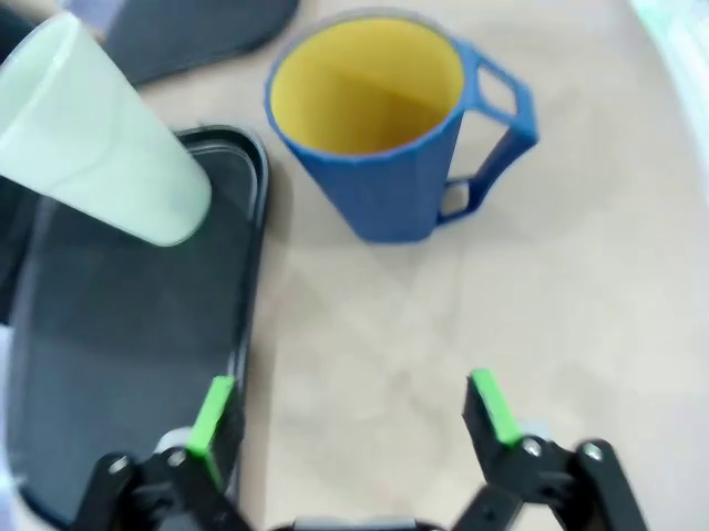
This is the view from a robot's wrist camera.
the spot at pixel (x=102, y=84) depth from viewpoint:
152 mm
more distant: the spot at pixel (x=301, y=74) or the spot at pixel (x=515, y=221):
the spot at pixel (x=515, y=221)
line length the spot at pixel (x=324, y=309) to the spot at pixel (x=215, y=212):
108 mm
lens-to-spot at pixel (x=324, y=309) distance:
242 mm
